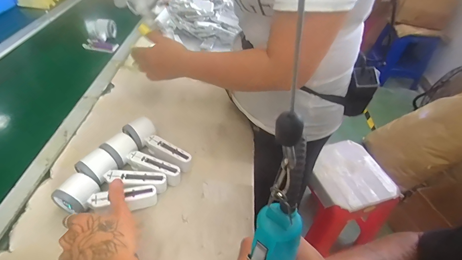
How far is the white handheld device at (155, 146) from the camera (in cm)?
51.1
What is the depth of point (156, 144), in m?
0.52
